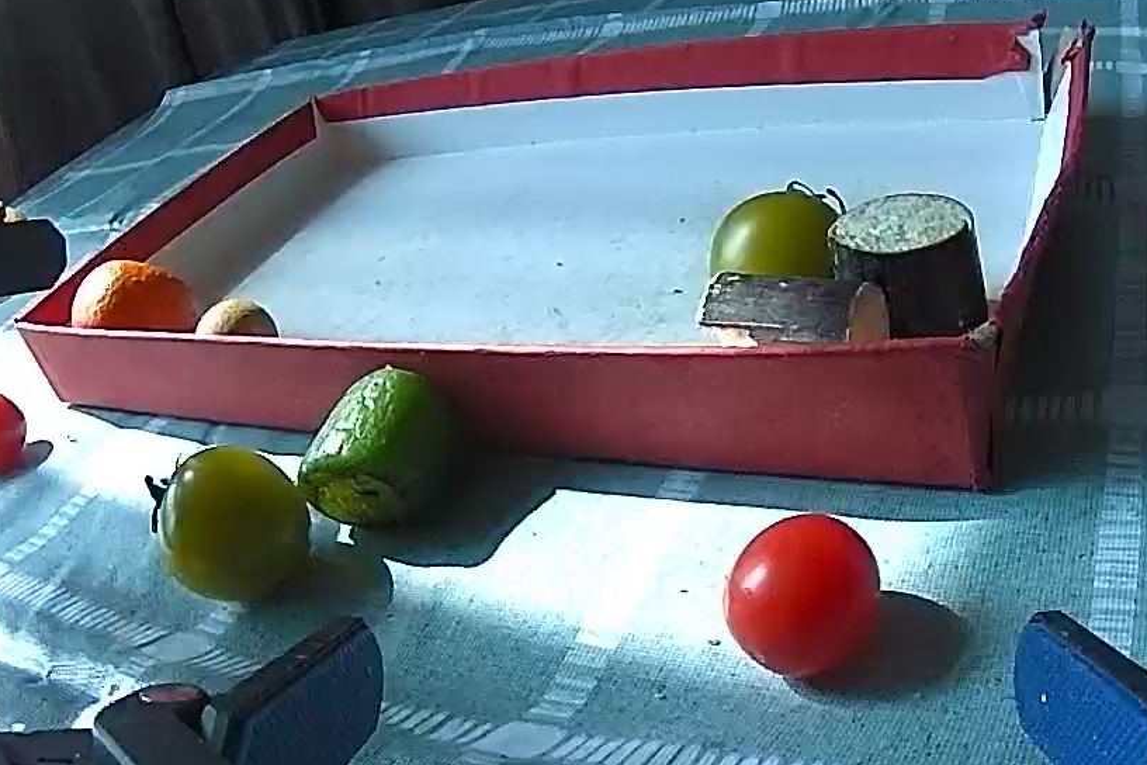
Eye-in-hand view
Q: In a mirror-image copy of the picture, is the small red tomato at pixel <800, 585> farther right than the green fruit at pixel <387, 446>?
Options: yes | no
A: no
Q: If a laser pointer held at the green fruit at pixel <387, 446> put its dot on the green tomato at pixel <769, 236>, in which direction across the image was it shining, right or left?
Options: right | left
A: right
